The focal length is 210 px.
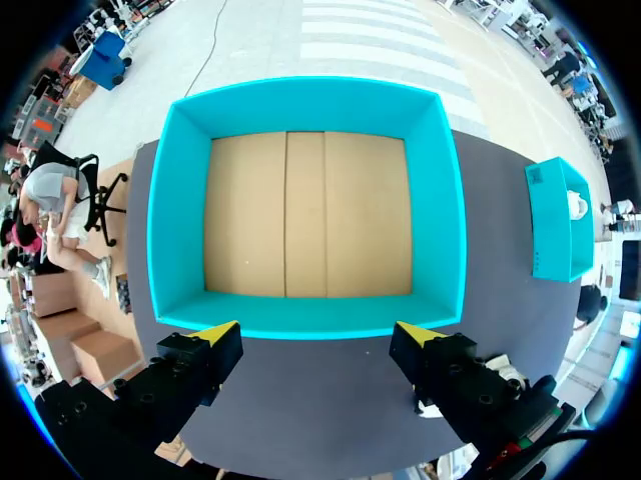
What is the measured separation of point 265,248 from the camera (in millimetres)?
332

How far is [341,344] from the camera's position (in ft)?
1.107

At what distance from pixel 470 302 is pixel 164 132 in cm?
59.5

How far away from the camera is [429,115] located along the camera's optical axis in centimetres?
22.9

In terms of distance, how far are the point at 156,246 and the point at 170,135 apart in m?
0.152

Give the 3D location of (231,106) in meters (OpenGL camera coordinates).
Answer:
(-0.125, 0.201, -0.240)

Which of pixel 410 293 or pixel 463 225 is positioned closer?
pixel 463 225

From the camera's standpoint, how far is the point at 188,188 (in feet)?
0.911

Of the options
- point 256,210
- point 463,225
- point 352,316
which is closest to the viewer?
point 463,225

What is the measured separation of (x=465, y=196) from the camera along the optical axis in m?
0.340

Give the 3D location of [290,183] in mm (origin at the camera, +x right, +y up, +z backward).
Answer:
(-45, 100, -332)

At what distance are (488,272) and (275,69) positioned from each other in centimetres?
70.6

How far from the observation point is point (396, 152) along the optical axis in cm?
33.3

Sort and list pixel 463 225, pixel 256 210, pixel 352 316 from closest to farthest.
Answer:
pixel 463 225 < pixel 352 316 < pixel 256 210

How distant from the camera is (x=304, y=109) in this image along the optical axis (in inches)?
10.50

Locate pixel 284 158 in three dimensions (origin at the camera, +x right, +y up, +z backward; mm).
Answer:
(-56, 145, -331)

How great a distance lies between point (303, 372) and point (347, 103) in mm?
447

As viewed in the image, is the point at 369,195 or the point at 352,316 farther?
the point at 369,195

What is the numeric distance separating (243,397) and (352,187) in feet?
1.509

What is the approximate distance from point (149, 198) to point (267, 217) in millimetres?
186

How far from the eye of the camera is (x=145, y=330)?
33.5 cm

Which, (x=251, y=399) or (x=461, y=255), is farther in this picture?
(x=251, y=399)

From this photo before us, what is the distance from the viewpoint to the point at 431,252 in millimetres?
274
